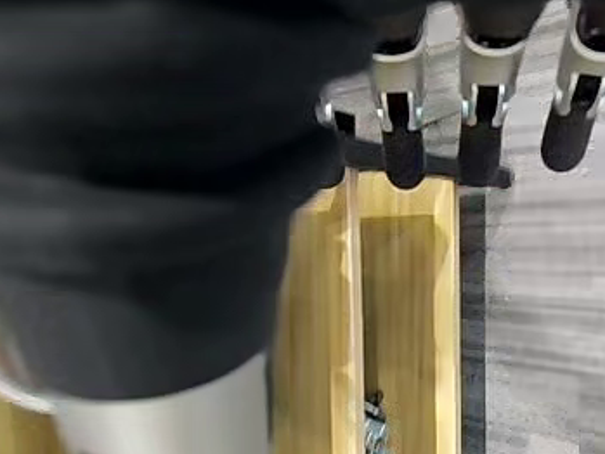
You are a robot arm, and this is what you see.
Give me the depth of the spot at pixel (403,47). 13.7 centimetres.
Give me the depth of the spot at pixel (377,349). 69.4 centimetres.
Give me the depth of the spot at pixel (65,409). 5.5 centimetres.
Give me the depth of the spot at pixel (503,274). 68.6 centimetres.
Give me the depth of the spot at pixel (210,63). 4.6 centimetres.
